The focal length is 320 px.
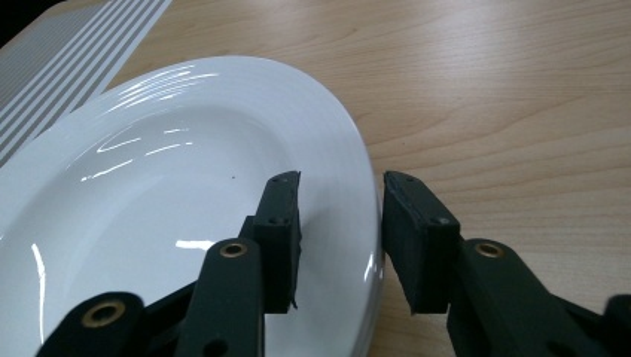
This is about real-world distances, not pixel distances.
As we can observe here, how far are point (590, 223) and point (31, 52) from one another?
642 mm

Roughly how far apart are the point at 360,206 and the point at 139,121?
0.146 metres

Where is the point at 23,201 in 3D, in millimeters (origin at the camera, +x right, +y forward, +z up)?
(-151, 166, -12)

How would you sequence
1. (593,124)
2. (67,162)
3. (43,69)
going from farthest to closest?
(43,69)
(67,162)
(593,124)

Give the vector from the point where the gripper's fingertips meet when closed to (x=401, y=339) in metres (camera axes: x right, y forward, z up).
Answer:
(0.025, 0.014, -0.055)

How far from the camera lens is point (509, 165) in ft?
0.504

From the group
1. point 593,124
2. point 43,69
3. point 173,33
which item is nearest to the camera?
point 593,124

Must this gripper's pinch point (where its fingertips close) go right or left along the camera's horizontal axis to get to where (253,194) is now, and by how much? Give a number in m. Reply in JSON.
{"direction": "left", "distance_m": 0.037}

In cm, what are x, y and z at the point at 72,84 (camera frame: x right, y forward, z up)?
(-26.5, 35.1, 10.4)

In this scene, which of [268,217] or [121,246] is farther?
[121,246]

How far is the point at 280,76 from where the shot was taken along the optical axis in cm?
15.3

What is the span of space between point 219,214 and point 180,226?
0.023 metres

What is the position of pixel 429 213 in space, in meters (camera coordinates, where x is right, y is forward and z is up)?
(0.026, 0.073, -0.008)

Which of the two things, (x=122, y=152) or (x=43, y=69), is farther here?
(x=43, y=69)

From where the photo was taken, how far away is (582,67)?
0.174 m

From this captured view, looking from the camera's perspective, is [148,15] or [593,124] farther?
[148,15]

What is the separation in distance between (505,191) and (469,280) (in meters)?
0.103

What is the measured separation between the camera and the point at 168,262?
0.485 feet

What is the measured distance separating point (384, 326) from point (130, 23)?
462mm

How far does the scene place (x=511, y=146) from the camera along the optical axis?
15.9cm

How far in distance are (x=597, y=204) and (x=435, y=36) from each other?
0.144m

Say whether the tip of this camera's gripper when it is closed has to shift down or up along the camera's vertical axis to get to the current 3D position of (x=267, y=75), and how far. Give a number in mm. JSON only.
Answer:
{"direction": "up", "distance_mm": 60}

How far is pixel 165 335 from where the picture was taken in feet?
0.199

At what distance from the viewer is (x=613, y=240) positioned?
0.411ft

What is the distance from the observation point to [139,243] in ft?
0.532

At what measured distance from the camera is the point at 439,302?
0.242ft

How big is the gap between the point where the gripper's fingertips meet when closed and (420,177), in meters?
0.068
